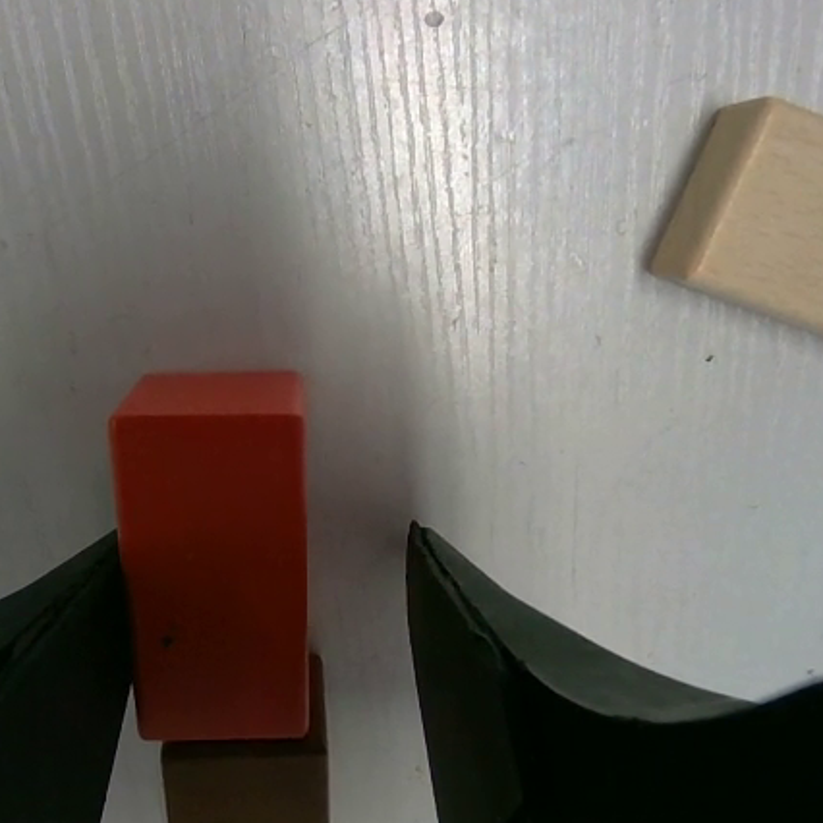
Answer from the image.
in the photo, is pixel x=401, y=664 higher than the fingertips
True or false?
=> False.
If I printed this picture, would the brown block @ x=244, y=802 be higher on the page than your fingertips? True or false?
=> False.
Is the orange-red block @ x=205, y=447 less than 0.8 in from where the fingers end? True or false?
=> False.
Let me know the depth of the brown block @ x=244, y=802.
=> Roughly 5.4 in from the viewpoint.
